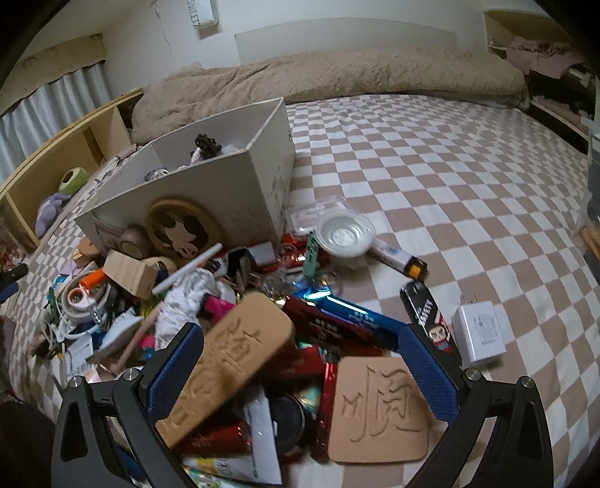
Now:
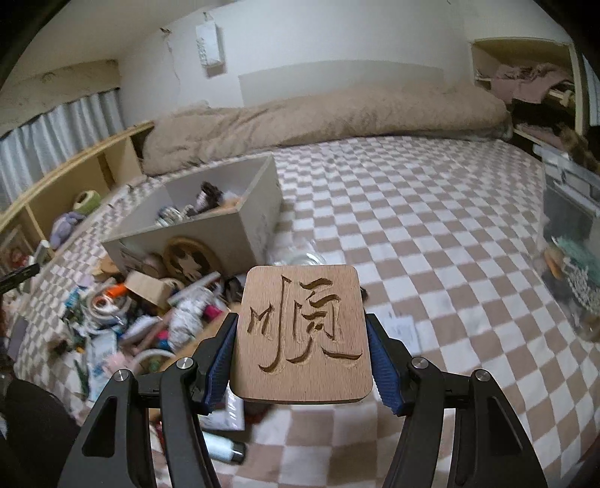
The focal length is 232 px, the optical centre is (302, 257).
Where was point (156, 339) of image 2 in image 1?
[140, 349]
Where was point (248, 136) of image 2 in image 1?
[247, 94]
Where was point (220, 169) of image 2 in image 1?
[219, 119]
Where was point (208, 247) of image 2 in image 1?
[205, 209]
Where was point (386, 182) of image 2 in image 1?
[413, 137]
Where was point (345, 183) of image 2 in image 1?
[367, 137]
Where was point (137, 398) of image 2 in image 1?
on the gripper
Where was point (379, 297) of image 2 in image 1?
[442, 275]
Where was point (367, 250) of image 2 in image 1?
[413, 212]
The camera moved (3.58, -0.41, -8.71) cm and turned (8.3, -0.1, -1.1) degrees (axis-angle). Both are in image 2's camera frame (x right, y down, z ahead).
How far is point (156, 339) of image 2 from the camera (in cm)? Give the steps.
Match in image 1: (140, 349)
Lens distortion: too large to triangulate
Depth by eye ≈ 21.3 cm
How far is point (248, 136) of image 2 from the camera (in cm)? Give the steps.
Match in image 1: (247, 94)
Lens distortion: too large to triangulate
Depth by eye ≈ 91.4 cm
